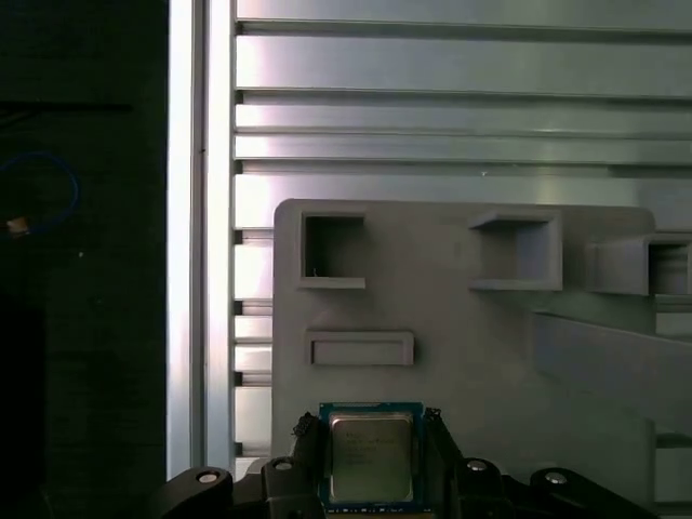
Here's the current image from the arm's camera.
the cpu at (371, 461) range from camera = 14 cm
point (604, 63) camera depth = 25 cm
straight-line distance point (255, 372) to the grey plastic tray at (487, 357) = 13 cm
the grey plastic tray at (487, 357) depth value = 24 cm
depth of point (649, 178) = 25 cm
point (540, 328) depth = 23 cm
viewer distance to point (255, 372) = 24 cm
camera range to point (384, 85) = 24 cm
